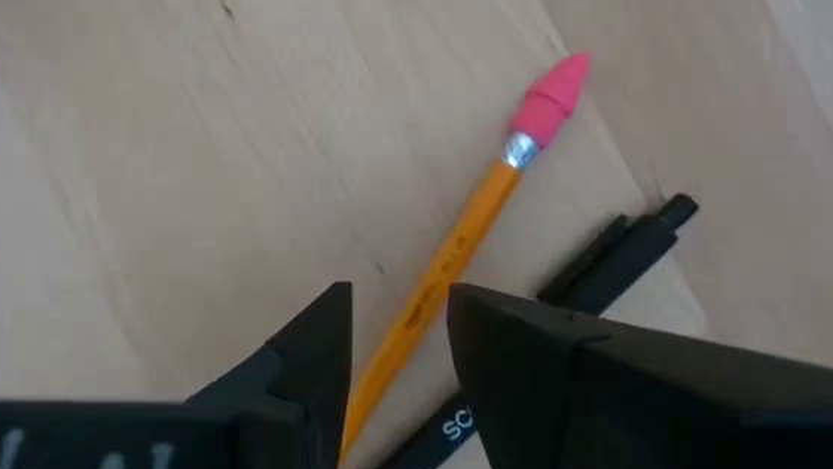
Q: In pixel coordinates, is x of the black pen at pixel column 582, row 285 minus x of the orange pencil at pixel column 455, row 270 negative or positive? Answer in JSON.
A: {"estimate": "positive"}
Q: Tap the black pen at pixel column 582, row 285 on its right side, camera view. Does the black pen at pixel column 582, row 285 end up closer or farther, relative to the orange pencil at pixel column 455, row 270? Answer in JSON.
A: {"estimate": "closer"}
